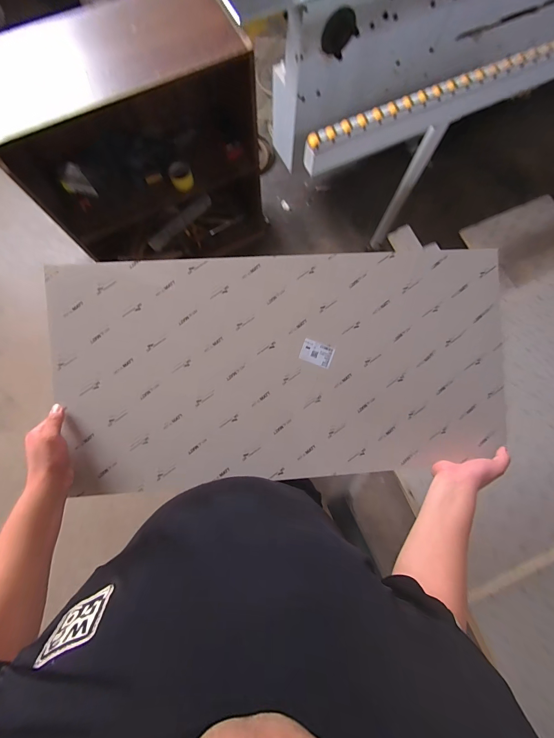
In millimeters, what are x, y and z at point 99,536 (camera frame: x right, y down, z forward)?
(-365, 344, 647)

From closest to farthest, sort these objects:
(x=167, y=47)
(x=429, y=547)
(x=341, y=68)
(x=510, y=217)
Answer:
(x=429, y=547) → (x=167, y=47) → (x=341, y=68) → (x=510, y=217)

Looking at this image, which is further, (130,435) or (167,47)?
(167,47)

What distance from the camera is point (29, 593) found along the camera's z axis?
42.2 centimetres

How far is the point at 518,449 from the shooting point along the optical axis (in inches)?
39.37

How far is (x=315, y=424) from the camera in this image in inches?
23.11

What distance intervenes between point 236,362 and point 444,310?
407 mm

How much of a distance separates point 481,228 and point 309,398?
128.7cm

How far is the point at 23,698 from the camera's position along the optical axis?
0.207 m

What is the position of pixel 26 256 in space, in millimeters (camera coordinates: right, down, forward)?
(-1320, -592, 1658)

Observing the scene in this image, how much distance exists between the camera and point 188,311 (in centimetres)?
57.1

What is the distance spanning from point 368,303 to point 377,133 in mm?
633

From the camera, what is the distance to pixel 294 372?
587mm

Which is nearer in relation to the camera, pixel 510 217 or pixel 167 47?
pixel 167 47

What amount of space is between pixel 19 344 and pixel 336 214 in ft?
6.161

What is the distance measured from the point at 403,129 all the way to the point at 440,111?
153mm

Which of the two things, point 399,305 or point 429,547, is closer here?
point 429,547

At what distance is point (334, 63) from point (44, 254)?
1.613m

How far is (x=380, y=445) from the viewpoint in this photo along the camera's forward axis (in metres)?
0.600

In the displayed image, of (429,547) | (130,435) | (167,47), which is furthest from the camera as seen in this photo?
(167,47)

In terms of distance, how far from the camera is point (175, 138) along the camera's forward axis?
1274mm

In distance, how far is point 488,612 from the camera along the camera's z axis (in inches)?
34.51

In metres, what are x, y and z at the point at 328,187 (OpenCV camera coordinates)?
(0.292, -1.035, 1.797)
